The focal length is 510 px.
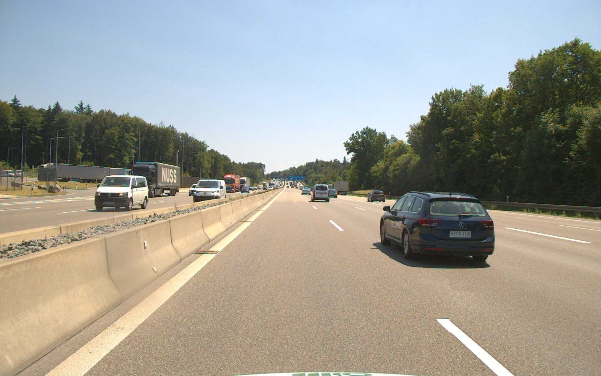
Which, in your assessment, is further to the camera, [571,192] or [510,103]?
[510,103]

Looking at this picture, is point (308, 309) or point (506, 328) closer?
point (506, 328)

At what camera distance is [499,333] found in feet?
17.9

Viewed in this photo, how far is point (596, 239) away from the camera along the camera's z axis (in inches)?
661

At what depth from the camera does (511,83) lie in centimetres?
5117

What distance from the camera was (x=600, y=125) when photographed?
1461 inches

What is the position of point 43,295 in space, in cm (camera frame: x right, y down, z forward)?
(-246, 98, 475)

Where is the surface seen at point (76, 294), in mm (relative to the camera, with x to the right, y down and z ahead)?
(-2473, 1129, 5465)

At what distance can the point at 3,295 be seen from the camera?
413cm

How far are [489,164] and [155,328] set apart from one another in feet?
205

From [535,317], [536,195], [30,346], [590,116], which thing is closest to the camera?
[30,346]

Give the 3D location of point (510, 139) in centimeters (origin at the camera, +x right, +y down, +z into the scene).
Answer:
(2279, -479, 5633)

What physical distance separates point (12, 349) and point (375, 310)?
13.1 ft

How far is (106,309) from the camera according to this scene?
589 centimetres

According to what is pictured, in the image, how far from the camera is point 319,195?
52.5 m

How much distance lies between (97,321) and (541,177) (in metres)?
53.2

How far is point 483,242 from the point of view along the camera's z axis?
353 inches

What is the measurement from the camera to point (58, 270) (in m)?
5.15

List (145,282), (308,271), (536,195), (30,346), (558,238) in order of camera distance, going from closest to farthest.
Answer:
(30,346) < (145,282) < (308,271) < (558,238) < (536,195)

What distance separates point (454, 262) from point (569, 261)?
13.7 ft

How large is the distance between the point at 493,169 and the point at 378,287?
5817 centimetres

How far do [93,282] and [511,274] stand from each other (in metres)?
7.24

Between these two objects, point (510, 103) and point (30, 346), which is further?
point (510, 103)
